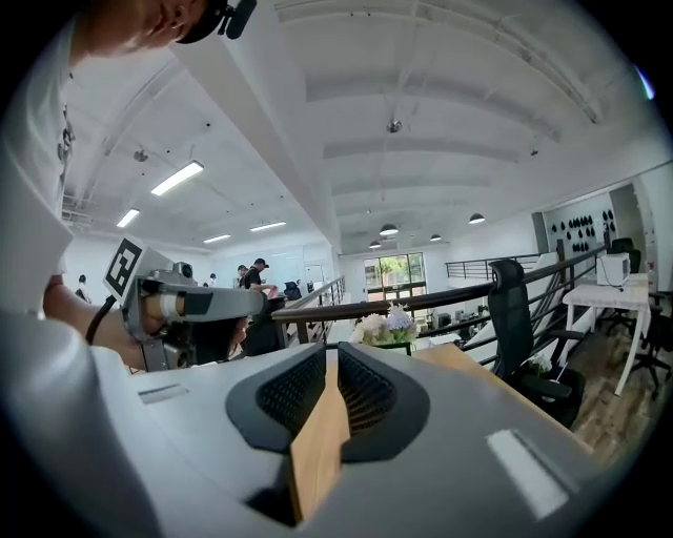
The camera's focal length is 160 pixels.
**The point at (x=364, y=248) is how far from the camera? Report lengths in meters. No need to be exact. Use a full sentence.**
The point at (x=364, y=248) appears at a camera distance of 6.78 m.

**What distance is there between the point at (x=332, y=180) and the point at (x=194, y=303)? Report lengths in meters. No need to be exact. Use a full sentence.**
Going straight from the point at (x=332, y=180) to the point at (x=194, y=303) covers 4.37 m.

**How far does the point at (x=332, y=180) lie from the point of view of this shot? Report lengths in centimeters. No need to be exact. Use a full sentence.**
The range from the camera to the point at (x=332, y=180) is 383 cm.

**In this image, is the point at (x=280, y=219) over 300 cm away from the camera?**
Yes

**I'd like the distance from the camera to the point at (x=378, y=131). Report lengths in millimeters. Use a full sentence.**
The range from the camera to the point at (x=378, y=131) is 2388 mm.

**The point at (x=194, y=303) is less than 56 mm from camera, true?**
No

